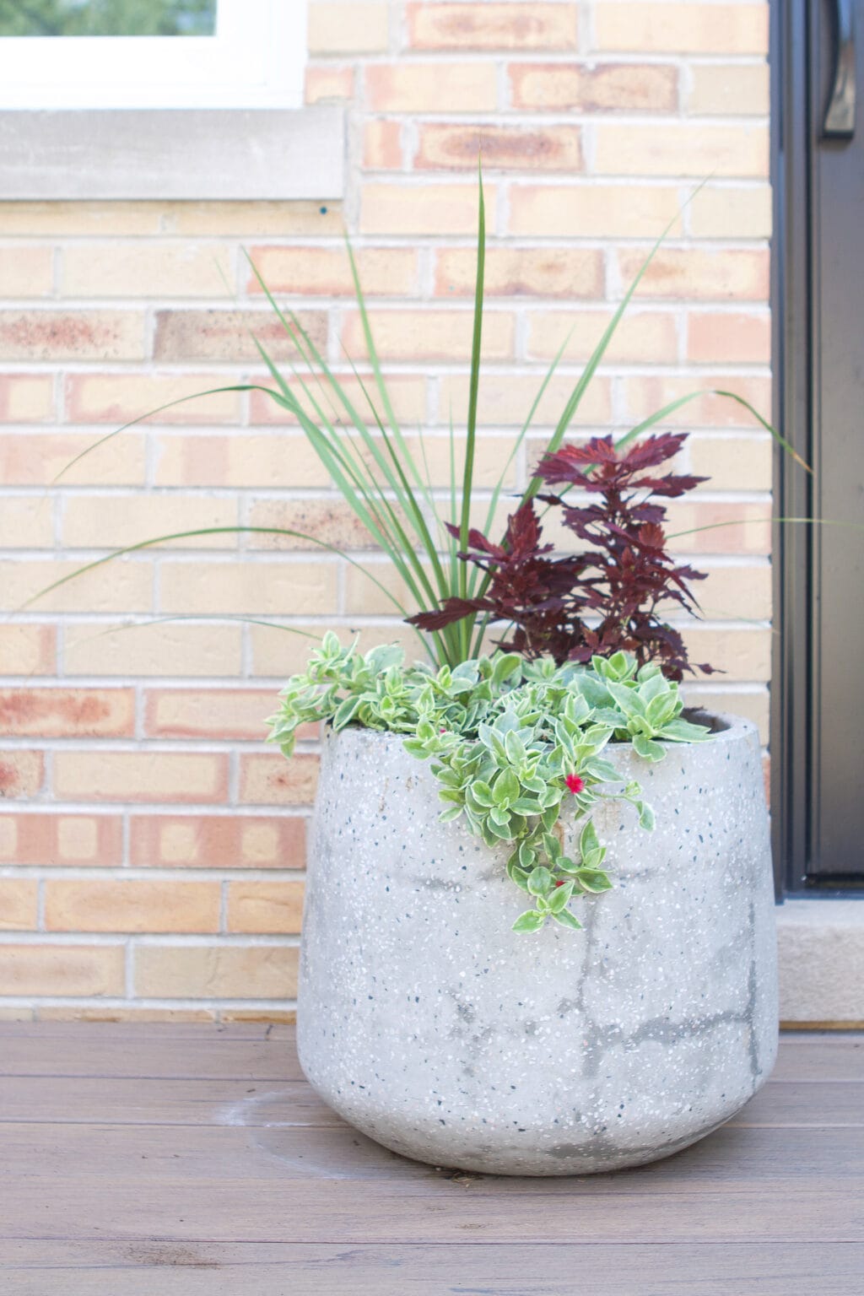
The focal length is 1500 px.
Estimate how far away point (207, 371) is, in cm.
173.2
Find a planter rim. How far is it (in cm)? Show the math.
Location: (697, 715)
Edge pixels: (324, 734), (755, 726)
Size in the image = √((755 - 324)² + (734 - 726)²) = 431 px
True size ≈ 41.1 cm
Distance = focal length × true size / size in the image = 1500 × 41.1 / 431 = 143.0 cm
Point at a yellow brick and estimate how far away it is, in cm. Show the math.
Location: (251, 219)
Edge pixels: (161, 219), (341, 218)
Size in the image = √((341 - 161)² + (219 - 218)²) = 180 px
True size ≈ 20.7 cm
Distance = focal length × true size / size in the image = 1500 × 20.7 / 180 = 172.5 cm
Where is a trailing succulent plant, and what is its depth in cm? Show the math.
Location: (507, 747)
Edge pixels: (293, 677), (650, 809)
Size in the image = √((650 - 293)² + (809 - 677)²) = 381 px
True size ≈ 32.7 cm
Distance = focal length × true size / size in the image = 1500 × 32.7 / 381 = 128.7 cm
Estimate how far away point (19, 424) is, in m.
1.734
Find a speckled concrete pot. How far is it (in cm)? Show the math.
Location: (551, 993)
Edge pixels: (302, 981), (772, 958)
Size in the image = √((772 - 302)² + (981 - 958)²) = 471 px
True size ≈ 40.4 cm
Distance = focal length × true size / size in the image = 1500 × 40.4 / 471 = 128.7 cm
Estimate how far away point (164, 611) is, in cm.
173.1
